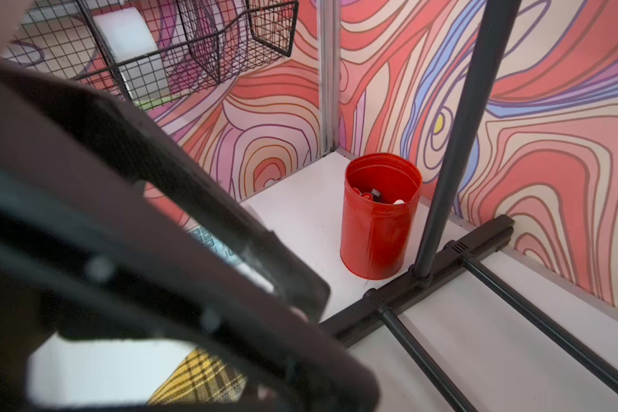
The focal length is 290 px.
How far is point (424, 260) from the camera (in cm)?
39.1
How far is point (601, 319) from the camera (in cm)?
38.4
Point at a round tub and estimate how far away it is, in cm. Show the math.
Location: (378, 228)
Edge pixels: (342, 214), (412, 219)
Apparent span = sqrt((412 - 342)^2 + (219 - 214)^2) = 70 px
True span ≈ 9.5 cm
Depth = focal length * true span / apparent span = 290 * 9.5 / 70 = 39.4 cm
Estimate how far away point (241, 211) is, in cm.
8.9
